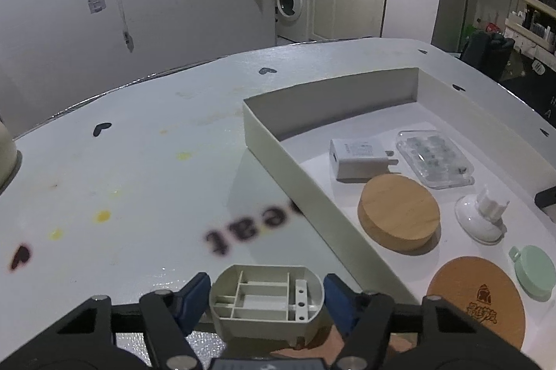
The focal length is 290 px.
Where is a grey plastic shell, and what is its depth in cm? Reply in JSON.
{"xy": [267, 299], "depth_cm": 14.3}
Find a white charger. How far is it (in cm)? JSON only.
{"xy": [358, 159], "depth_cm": 22.9}
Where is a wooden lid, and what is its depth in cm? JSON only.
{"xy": [399, 216], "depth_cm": 19.7}
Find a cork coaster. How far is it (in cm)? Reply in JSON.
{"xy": [475, 303], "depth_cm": 15.6}
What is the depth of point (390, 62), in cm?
45.1
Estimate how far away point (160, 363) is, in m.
0.060
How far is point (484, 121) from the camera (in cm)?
26.4
